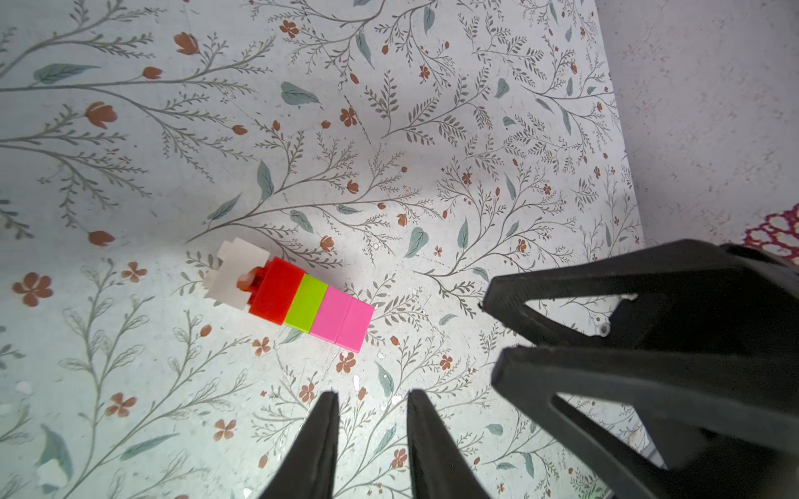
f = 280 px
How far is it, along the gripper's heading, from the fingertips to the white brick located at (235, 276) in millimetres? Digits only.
71

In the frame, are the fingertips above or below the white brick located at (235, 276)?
below

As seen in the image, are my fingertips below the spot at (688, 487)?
no

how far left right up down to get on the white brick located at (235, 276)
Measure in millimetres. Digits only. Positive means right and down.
-81, -3

